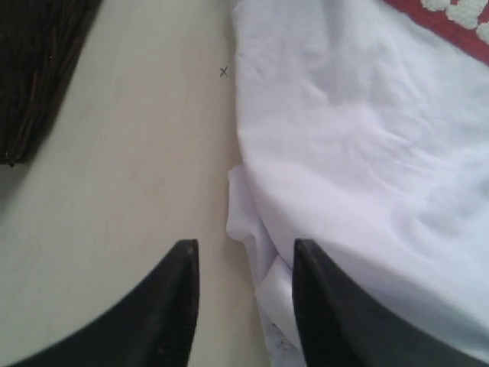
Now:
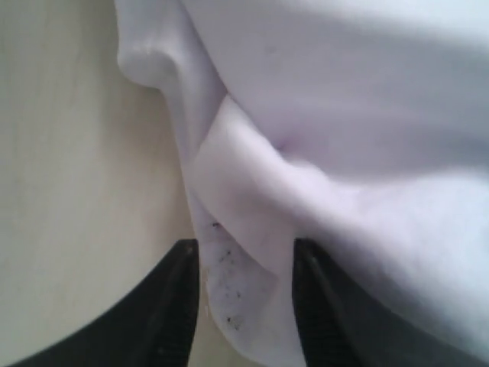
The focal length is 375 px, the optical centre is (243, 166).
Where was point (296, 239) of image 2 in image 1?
moved
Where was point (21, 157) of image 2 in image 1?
[170, 162]
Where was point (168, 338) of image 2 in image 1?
on the gripper
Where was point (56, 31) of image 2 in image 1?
[194, 97]
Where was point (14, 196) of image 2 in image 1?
[163, 184]
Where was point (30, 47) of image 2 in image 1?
[180, 105]
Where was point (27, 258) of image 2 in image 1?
[166, 220]
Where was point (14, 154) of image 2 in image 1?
[166, 160]
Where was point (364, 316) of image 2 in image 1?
on the gripper
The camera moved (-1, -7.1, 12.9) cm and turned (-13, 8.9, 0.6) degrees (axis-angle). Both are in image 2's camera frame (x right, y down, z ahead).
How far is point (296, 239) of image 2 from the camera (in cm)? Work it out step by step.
Match in image 1: it moved, so can't triangulate
Estimated depth ≈ 11.5 cm
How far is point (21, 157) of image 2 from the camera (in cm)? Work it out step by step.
Match in image 1: (170, 162)
Lens distortion: small
With the camera's turn undone = (170, 162) rotated by (13, -8.9, -0.6) degrees = (103, 74)
Parallax in y = 74 − 157 = -83 px
Pixels from centre = 74 − 166 = -92 px
Depth = (focal length × move down − pixels from centre × move ahead) / parallax = (375 × (-7.1) − (-92) × 12.9) / (-83) = (-2662.5 − (-1186.8)) / (-83) = -1475.7 / (-83) = 17.8 cm
